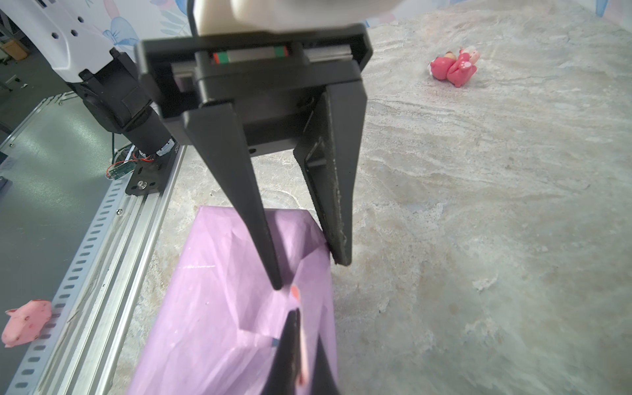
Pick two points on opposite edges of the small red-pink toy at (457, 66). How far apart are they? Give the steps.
True span ≈ 4.9 cm
Edges: (447, 52), (467, 80)
Span in the image = √((467 − 447)² + (80 − 52)²) = 34 px
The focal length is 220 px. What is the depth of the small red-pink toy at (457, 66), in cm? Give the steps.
Depth = focal length × true span / span in the image = 220 × 4.9 / 34 = 31.7 cm
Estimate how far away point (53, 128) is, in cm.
56.6
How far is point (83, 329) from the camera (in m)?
0.265
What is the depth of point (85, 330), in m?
0.263
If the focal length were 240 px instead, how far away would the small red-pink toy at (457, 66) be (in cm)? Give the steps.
Depth = focal length × true span / span in the image = 240 × 4.9 / 34 = 34.6 cm
